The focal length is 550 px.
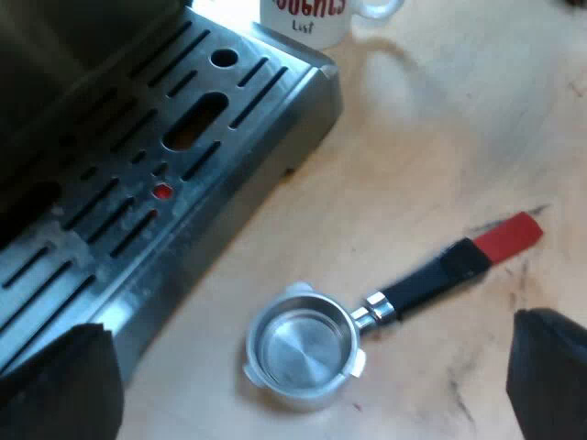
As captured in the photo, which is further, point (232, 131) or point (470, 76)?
point (470, 76)

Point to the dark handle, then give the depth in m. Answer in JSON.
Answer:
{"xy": [426, 282], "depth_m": 0.335}

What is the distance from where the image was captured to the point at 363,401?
32.0cm

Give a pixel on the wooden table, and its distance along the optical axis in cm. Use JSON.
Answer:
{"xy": [440, 110], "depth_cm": 44.7}

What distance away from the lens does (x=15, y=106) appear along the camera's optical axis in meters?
0.319

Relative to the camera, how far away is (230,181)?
327mm

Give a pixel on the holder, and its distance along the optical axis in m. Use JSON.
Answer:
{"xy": [300, 346], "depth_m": 0.311}

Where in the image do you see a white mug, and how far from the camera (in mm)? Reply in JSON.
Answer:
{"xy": [307, 18], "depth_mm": 444}

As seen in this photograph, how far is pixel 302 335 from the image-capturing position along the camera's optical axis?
0.313m

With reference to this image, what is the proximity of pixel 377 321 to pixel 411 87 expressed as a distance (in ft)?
0.732

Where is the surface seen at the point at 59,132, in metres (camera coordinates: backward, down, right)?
(-0.334, -0.060, -0.144)

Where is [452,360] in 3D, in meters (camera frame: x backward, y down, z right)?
(-0.337, 0.077, 0.091)

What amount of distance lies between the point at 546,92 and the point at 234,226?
0.296 m

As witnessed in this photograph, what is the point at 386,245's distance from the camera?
0.376 meters

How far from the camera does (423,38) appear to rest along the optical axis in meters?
0.491

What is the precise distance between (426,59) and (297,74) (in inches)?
6.22

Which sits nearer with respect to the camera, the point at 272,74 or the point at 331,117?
the point at 272,74

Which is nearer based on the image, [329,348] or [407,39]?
[329,348]

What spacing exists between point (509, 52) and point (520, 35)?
28 mm

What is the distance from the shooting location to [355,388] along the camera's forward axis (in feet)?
1.061

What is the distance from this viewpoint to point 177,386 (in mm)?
316
